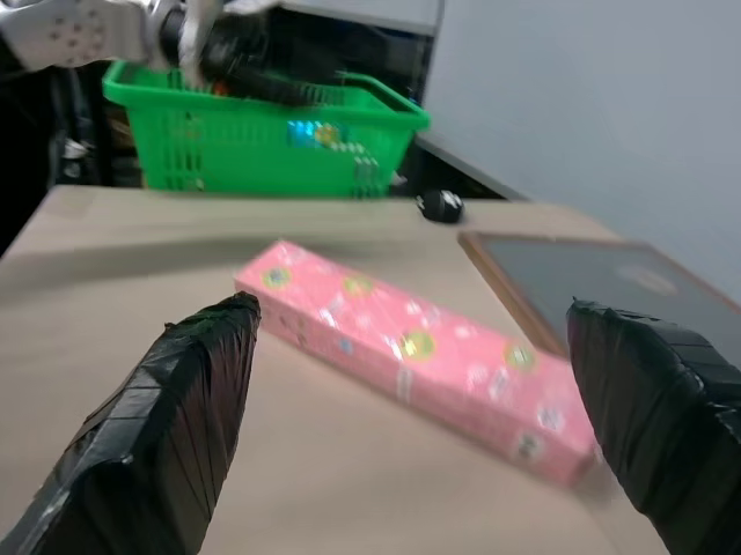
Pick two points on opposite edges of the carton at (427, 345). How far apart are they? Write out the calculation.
Physical size ≈ 7.0 cm
Edges: (398, 400), (446, 311)
Size in the image = √((446 − 398)² + (400 − 311)²) = 101 px
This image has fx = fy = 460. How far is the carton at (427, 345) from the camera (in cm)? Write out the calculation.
Distance from the camera = focal length × physical size / size in the image = 460 × 7.0 / 101 = 31.9 cm
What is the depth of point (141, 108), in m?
0.51
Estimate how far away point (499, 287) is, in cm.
46.6
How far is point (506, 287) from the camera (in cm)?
45.8
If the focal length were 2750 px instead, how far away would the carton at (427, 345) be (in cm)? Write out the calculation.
Distance from the camera = focal length × physical size / size in the image = 2750 × 7.0 / 101 = 190.6 cm
